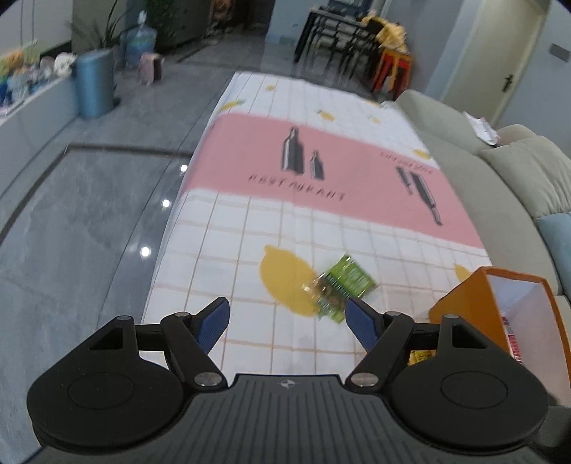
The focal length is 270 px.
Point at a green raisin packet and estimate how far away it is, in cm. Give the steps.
Pixel: (345, 279)
Endpoints: (319, 307), (360, 266)
Apparent size = sqrt((360 - 319)**2 + (307 - 266)**2) = 58 px
Physical size ~ 6.9 cm
Distance = focal length * physical size / apparent size = 270 * 6.9 / 58 = 32.1 cm
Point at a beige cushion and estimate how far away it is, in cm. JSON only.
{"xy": [510, 237], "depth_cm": 52.6}
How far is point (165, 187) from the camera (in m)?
0.897
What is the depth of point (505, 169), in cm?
75.2
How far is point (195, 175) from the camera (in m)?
0.401
